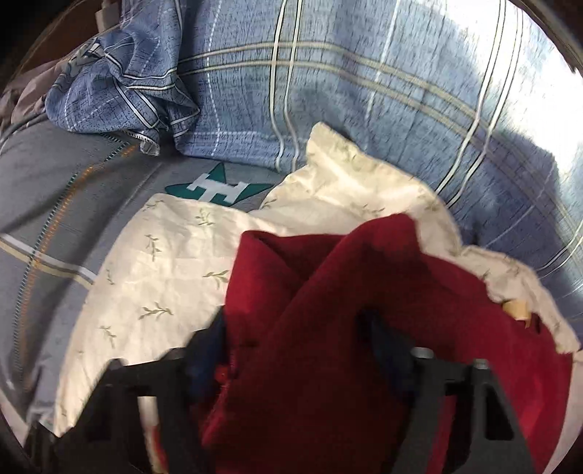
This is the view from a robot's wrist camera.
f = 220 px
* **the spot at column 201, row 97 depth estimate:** 6.2 inches.
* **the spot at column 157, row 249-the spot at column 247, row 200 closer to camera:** The spot at column 157, row 249.
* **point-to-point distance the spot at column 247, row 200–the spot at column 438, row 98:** 5.7 inches.
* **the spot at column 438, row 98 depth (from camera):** 3.6 inches.
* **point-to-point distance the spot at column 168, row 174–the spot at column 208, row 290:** 5.1 inches.
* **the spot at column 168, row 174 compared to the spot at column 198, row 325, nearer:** The spot at column 198, row 325.
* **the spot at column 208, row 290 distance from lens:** 4.0 inches.
